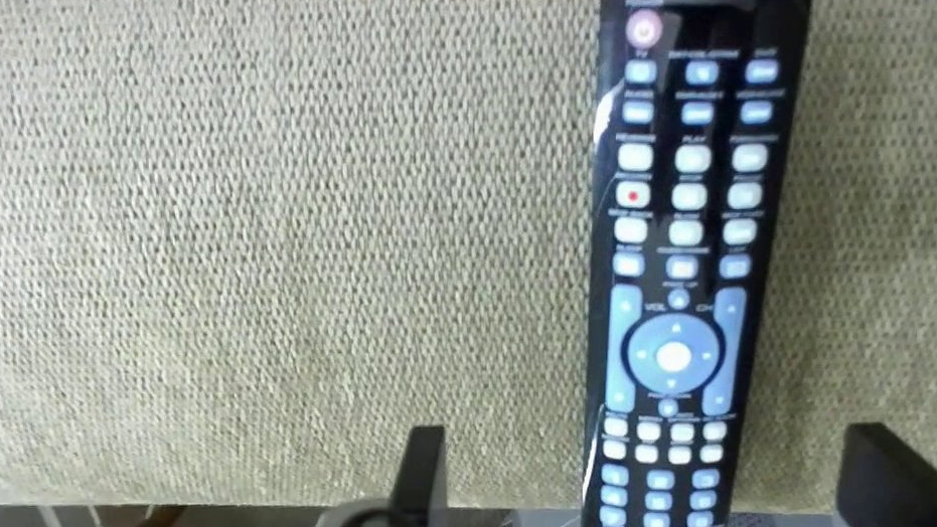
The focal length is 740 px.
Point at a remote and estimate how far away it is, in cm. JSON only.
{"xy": [701, 44], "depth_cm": 16.3}
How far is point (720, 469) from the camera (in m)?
0.223
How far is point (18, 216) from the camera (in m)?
0.235
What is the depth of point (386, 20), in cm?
21.6
